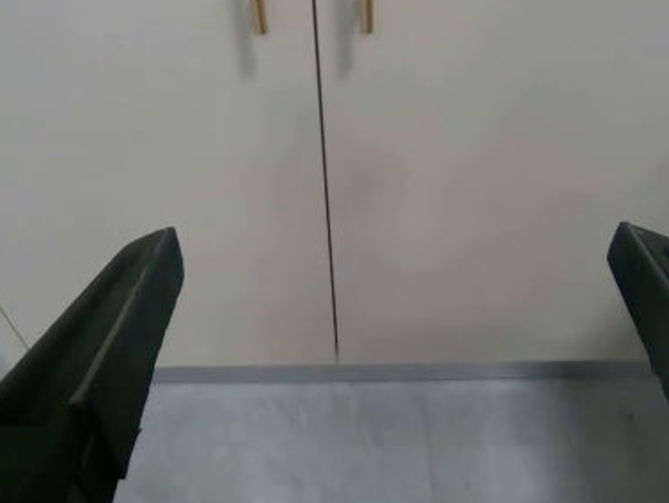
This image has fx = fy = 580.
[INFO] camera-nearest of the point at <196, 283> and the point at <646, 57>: The point at <646, 57>
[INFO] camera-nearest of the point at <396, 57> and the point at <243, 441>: The point at <396, 57>
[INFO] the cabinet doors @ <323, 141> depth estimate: 0.528 m
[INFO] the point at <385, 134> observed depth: 0.521 m
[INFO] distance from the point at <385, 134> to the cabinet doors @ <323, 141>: 0.057 m
